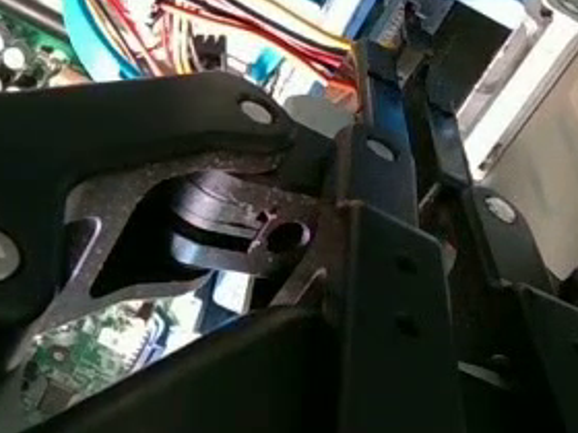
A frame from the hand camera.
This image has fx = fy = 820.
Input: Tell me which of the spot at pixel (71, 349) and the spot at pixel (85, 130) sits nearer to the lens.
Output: the spot at pixel (85, 130)
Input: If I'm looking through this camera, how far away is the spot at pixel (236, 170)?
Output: ~11.0 cm
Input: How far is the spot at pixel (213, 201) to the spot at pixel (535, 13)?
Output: ~7.8 cm
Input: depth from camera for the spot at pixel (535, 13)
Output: ~15.0 cm
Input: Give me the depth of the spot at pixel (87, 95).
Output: ~9.9 cm
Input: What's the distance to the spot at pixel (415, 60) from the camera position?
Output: ~16.3 cm
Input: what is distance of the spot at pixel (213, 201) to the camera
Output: ~11.1 cm
